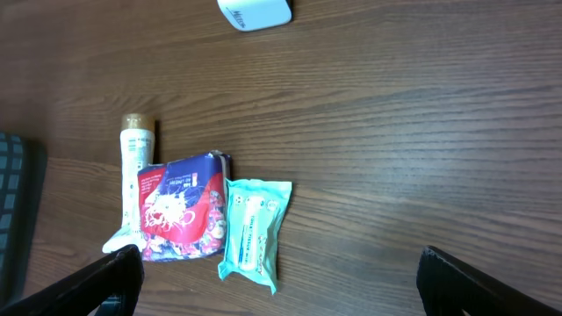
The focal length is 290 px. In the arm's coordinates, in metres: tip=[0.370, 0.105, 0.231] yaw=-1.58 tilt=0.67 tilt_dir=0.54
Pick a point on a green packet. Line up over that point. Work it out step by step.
Green packet: at (258, 197)
Spot straight below the gripper: (363, 214)
Error right in the image ≈ -0.118 m
Error up in the image ≈ 0.017 m
Image right, in the arm's axes = (cos(yaw), sin(yaw)) = (cos(-1.58), sin(-1.58)) = (-0.009, -1.000)
Image up, in the arm's axes = (-sin(yaw), cos(yaw)) = (1.000, -0.009)
Move = error right × image right + error up × image up = -0.118 × (-0.009, -1.000) + 0.017 × (1.000, -0.009) = (0.018, 0.118) m
New position = tip + move = (0.370, 0.105) + (0.018, 0.118) = (0.388, 0.223) m
Distance to move = √(0.018² + 0.118²) = 0.119 m
Lined up already (within 0.02 m)? 0.119 ≥ 0.02, so no
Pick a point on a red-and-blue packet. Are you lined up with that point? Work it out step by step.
Red-and-blue packet: at (182, 184)
Spot straight below the gripper: (363, 214)
Error right in the image ≈ -0.205 m
Error up in the image ≈ 0.033 m
Image right, in the arm's axes = (cos(yaw), sin(yaw)) = (cos(-1.58), sin(-1.58)) = (-0.009, -1.000)
Image up, in the arm's axes = (-sin(yaw), cos(yaw)) = (1.000, -0.009)
Move = error right × image right + error up × image up = -0.205 × (-0.009, -1.000) + 0.033 × (1.000, -0.009) = (0.035, 0.205) m
New position = tip + move = (0.370, 0.105) + (0.035, 0.205) = (0.405, 0.310) m
Distance to move = √(0.035² + 0.205²) = 0.208 m
Lined up (within 0.02 m)? 0.208 ≥ 0.02, so no
